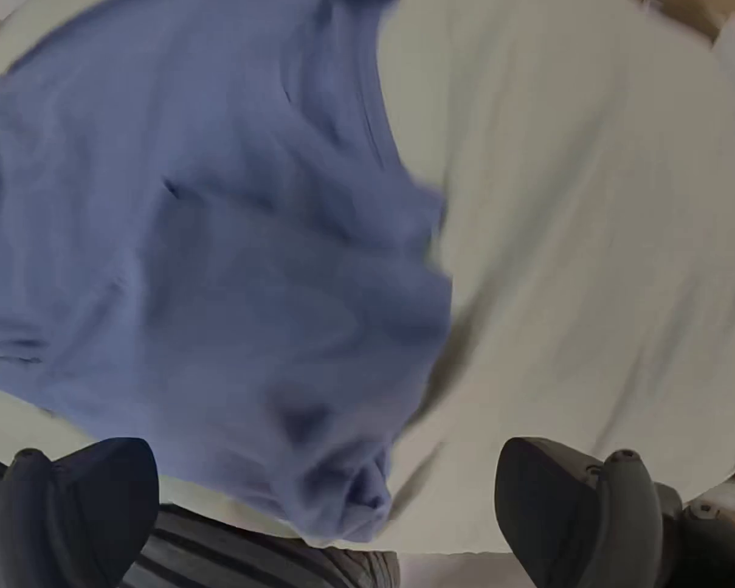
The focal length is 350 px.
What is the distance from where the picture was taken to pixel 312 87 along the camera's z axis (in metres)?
0.188

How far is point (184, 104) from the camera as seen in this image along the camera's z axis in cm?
19.2

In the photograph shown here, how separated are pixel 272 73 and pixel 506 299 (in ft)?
0.652

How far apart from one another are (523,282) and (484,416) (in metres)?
0.067

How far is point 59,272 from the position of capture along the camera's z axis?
18.8 cm

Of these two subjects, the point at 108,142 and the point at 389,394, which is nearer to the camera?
the point at 389,394

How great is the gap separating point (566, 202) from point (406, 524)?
202 mm

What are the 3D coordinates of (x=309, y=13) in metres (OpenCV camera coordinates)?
(-0.037, -0.216, 0.205)

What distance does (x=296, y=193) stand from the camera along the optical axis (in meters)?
0.182

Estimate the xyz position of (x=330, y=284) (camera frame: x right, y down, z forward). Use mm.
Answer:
(-19, -5, 174)

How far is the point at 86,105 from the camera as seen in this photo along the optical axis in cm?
20.0

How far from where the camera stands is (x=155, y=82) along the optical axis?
19.8 cm

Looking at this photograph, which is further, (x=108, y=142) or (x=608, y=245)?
(x=108, y=142)

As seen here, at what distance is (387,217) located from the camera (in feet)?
0.569

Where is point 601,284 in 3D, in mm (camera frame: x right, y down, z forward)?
(127, -5, 161)

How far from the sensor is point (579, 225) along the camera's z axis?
168 mm

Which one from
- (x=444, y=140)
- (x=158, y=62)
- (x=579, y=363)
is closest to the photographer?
(x=579, y=363)

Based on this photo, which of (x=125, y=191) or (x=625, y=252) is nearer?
(x=625, y=252)

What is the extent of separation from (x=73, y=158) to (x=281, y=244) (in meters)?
0.205

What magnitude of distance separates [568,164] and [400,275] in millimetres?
124

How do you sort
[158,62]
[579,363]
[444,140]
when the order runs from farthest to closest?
[158,62] → [444,140] → [579,363]

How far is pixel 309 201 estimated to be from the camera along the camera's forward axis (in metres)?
0.181

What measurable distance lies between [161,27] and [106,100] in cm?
9.4
